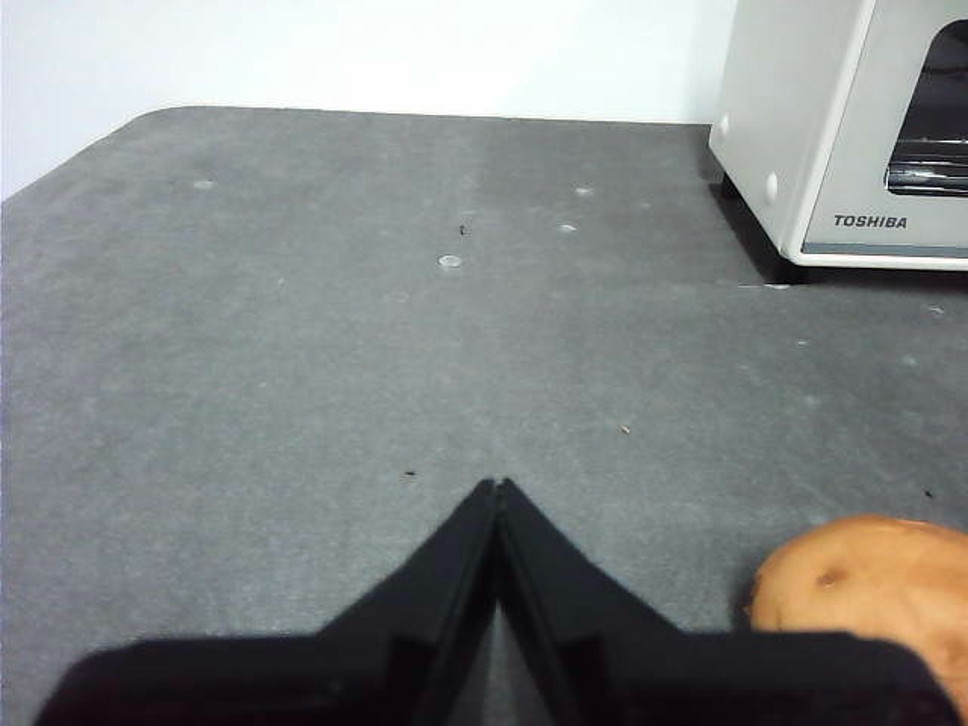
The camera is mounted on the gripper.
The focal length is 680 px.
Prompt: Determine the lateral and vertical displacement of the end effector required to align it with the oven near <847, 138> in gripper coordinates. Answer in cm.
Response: The gripper should go 18.4 cm right and 5.5 cm up.

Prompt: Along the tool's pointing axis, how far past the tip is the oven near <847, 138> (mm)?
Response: About 277 mm along the axis.

